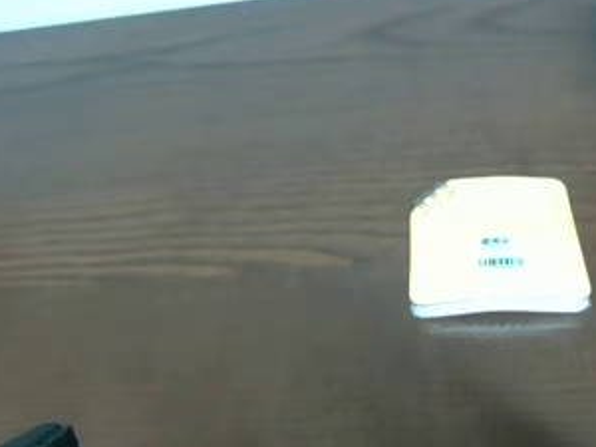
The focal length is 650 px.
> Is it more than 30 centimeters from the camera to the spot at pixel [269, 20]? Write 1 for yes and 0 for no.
1
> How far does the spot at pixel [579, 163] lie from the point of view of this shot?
34.5 centimeters.
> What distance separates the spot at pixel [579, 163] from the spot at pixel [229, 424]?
23.1 centimeters.
